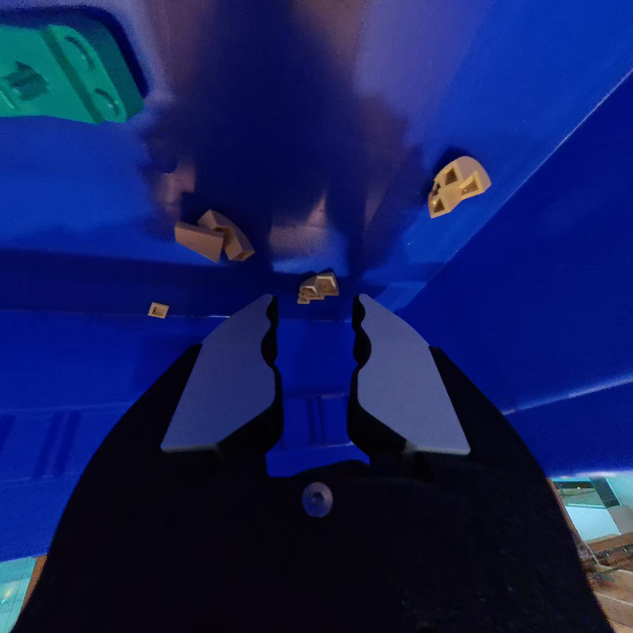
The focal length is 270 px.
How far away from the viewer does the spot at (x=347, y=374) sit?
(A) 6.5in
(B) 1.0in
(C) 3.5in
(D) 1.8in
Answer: A
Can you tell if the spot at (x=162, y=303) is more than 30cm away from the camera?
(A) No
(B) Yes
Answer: A
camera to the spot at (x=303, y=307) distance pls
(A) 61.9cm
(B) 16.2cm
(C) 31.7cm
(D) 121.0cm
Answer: B
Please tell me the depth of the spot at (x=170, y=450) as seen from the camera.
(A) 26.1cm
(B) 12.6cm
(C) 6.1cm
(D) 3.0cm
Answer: C
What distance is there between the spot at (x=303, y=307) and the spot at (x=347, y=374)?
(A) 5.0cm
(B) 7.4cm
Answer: A
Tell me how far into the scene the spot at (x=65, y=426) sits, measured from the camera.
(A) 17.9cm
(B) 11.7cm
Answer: B
